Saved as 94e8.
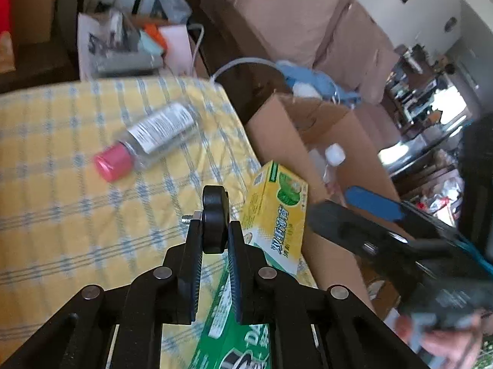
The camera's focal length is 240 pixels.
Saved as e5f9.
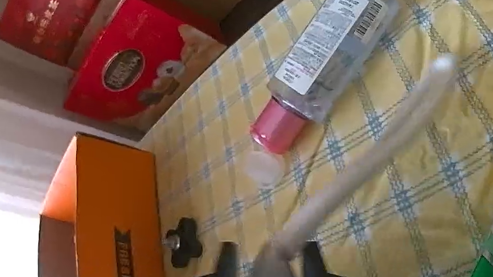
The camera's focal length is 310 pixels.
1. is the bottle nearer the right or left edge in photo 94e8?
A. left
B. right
A. left
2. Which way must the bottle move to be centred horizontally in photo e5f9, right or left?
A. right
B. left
B. left
